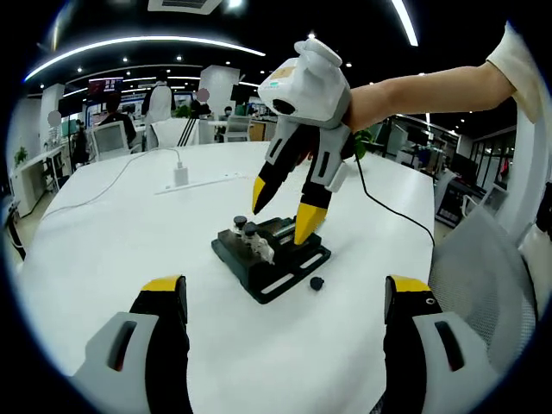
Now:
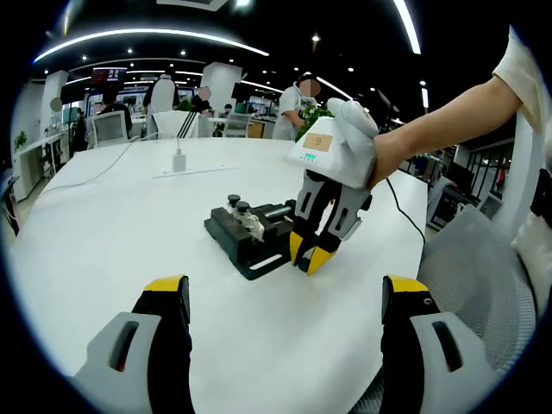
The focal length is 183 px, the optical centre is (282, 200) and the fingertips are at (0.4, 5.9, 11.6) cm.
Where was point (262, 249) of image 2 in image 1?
[273, 272]
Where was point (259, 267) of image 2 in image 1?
[271, 291]
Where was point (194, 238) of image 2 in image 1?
[201, 259]
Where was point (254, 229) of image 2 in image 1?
[264, 253]
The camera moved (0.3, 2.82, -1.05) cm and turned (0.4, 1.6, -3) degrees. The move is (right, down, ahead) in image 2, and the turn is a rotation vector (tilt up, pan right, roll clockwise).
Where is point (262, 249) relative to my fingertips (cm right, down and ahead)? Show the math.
Same point in image 1: (273, 272)
Lens distortion: small
Corrected for the turn = (273, 272) rotated by (-0.4, -1.6, 3) degrees = (264, 273)
Shift in y = 273 - 249 = 24 px
Pixels from centre = 273 - 200 = 73 px
Depth = (focal length × move down - pixels from centre × move ahead) / shift = (183 × 2.82 - 73 × (-1.05)) / 24 = (516.06 - (-76.65)) / 24 = 592.71 / 24 = 24.7 cm
Right of the camera ≈ -2.8 cm
Down from the camera ≈ 6.8 cm
From the fingertips = (right, down, depth) - fingertips = (-2.8, 6.8, 24.7) - (0.4, 5.9, 11.6) = (-3.2, 0.9, 13.1) cm
If I closed now, would that point be between the fingertips? no
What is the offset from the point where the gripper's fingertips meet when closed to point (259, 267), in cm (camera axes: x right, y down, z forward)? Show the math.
Same point in image 1: (271, 291)
Lens distortion: too large to triangulate
Estimated depth ≈ 22.5 cm
Right of the camera ≈ -3.1 cm
Down from the camera ≈ 8.7 cm
From the fingertips = (right, down, depth) - fingertips = (-3.1, 8.7, 22.5) - (0.4, 5.9, 11.6) = (-3.5, 2.8, 10.9) cm
If I closed now, would that point be between the fingertips? no
